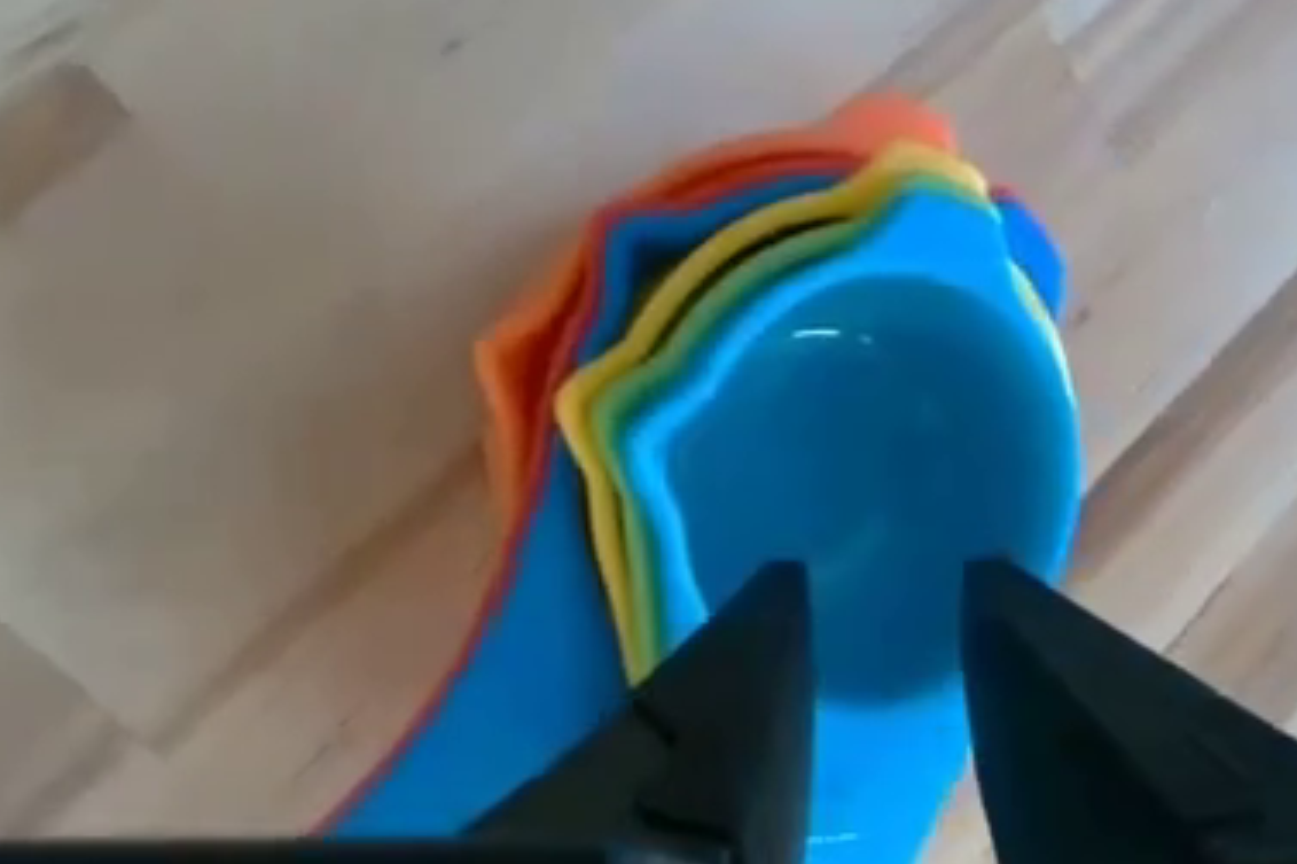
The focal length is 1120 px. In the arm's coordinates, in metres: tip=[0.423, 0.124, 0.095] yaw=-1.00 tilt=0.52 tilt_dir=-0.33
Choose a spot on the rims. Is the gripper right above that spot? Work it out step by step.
Rims: at (858, 700)
Spot straight below the gripper: (758, 544)
Offset right in the picture ≈ 0.012 m
Offset up in the picture ≈ -0.021 m
Picture right, in the arm's axes = (cos(yaw), sin(yaw)) = (cos(-1.00), sin(-1.00)) = (0.540, -0.841)
Picture up, in the arm's axes = (-sin(yaw), cos(yaw)) = (0.841, 0.540)
Move = offset right × picture right + offset up × picture up = 0.012 × (0.540, -0.841) + (-0.021) × (0.841, 0.540) = (-0.011, -0.021) m
Goal = tip + move = (0.423, 0.124) + (-0.011, -0.021) = (0.412, 0.103) m
Length of the move = √((-0.011)² + (-0.021)²) = 0.024 m
Lined up (within 0.02 m)? 0.024 ≥ 0.02, so no
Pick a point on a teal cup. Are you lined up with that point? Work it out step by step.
Teal cup: at (875, 462)
Spot straight below the gripper: (758, 544)
Offset right in the picture ≈ 0.017 m
Offset up in the picture ≈ 0.009 m
Picture right, in the arm's axes = (cos(yaw), sin(yaw)) = (cos(-1.00), sin(-1.00)) = (0.540, -0.841)
Picture up, in the arm's axes = (-sin(yaw), cos(yaw)) = (0.841, 0.540)
Move = offset right × picture right + offset up × picture up = 0.017 × (0.540, -0.841) + 0.009 × (0.841, 0.540) = (0.017, -0.009) m
Goal = tip + move = (0.423, 0.124) + (0.017, -0.009) = (0.440, 0.115) m
Length of the move = √(0.017² + (-0.009)²) = 0.019 m
Lined up (within 0.02 m)? 0.019 < 0.02, so yes
